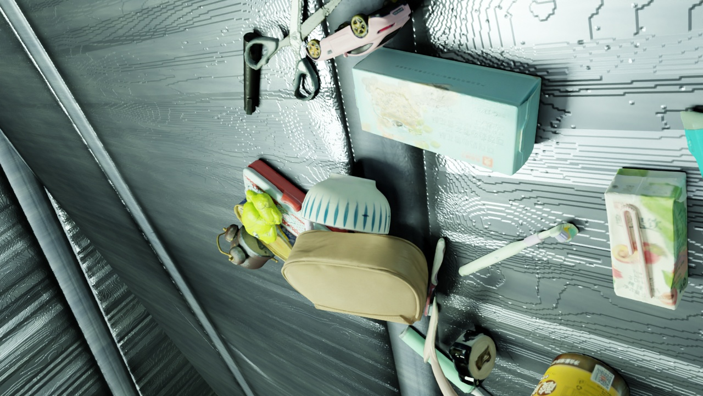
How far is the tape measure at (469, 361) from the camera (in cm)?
72.0
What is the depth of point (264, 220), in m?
0.80
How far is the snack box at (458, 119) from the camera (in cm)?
47.7
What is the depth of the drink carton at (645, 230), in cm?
43.3
